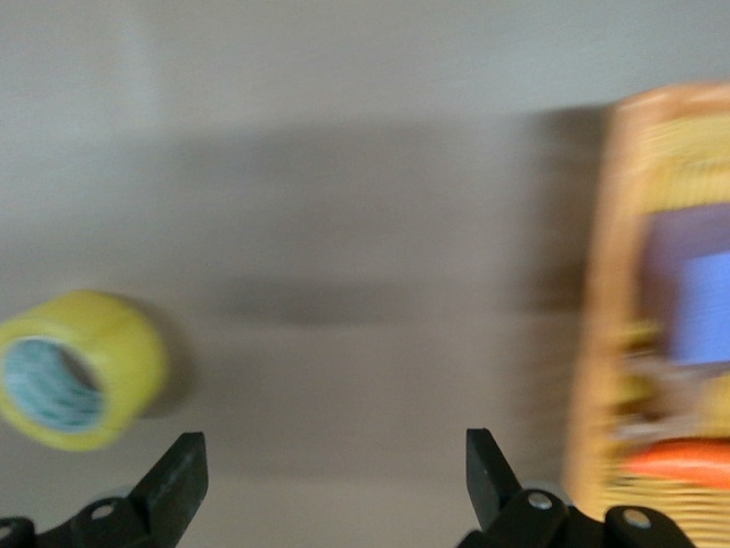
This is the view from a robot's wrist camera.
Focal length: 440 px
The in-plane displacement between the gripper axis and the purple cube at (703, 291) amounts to 17 centimeters right and 5 centimeters up.
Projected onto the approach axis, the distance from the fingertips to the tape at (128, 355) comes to 16 centimeters.
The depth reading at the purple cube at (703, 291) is 21 centimeters.
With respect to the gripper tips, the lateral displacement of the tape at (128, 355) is 16 centimeters left.
